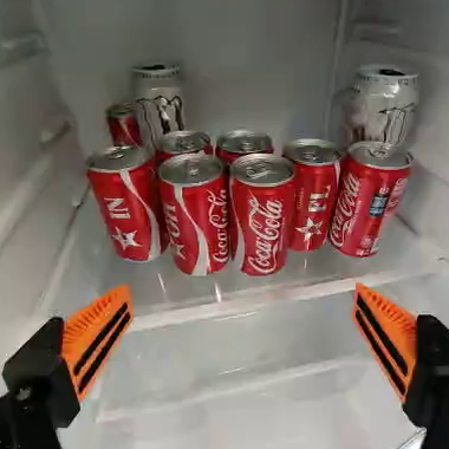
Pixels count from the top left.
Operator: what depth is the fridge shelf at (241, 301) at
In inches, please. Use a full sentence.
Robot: Along the camera's viewing axis, the fridge shelf at (241, 301) is 9.9 in out.
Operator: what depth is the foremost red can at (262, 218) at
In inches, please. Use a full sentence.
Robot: Along the camera's viewing axis, the foremost red can at (262, 218) is 8.9 in out.
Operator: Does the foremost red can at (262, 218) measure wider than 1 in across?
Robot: yes
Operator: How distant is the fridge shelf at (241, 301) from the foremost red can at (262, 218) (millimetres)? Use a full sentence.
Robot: The real-world distance between the foremost red can at (262, 218) and the fridge shelf at (241, 301) is approximately 81 mm.
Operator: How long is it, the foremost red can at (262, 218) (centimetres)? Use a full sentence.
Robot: Measured end to end, the foremost red can at (262, 218) is approximately 11.2 cm.
